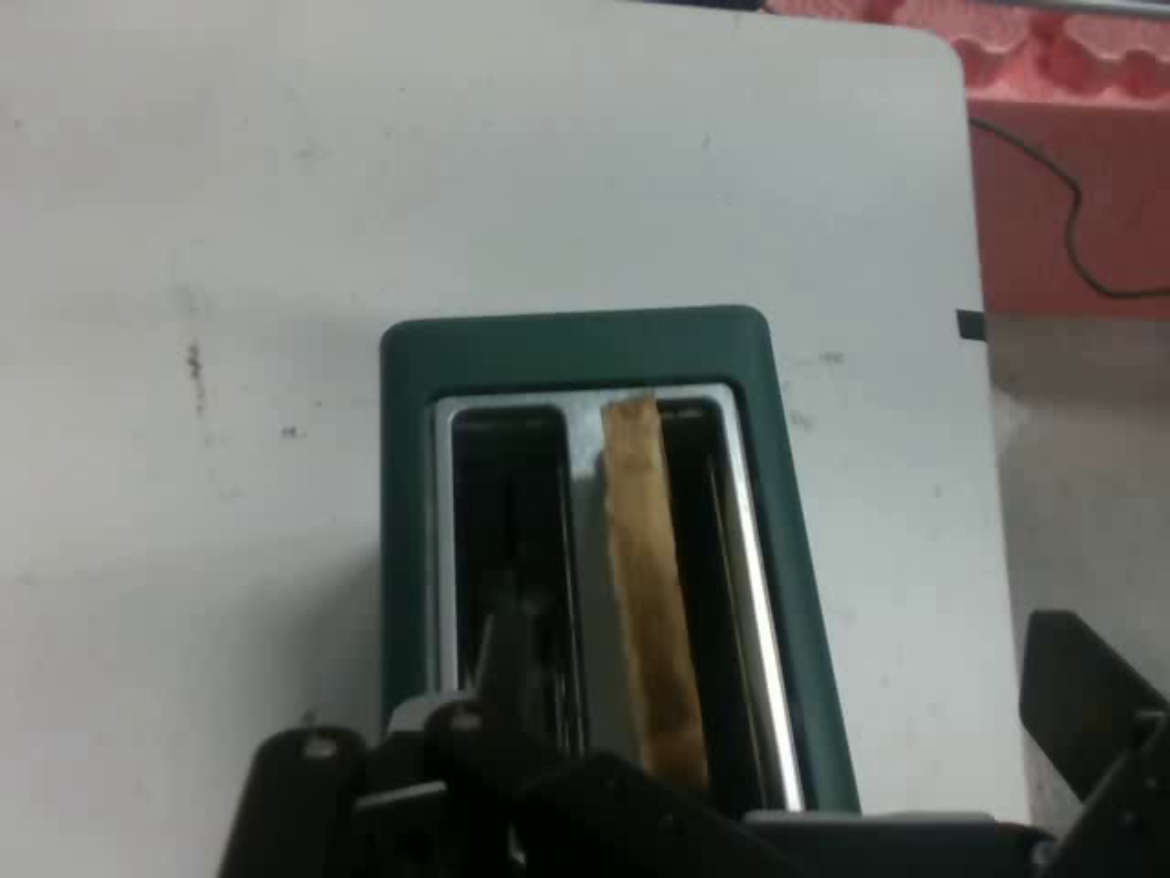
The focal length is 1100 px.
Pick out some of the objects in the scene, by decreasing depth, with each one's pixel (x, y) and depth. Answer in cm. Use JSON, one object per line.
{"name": "black cable", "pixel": [1070, 182], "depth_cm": 108.4}
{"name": "pink foam", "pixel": [1092, 92], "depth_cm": 100.7}
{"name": "green toaster", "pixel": [494, 485], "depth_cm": 37.0}
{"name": "bread slice", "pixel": [642, 547], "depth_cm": 26.1}

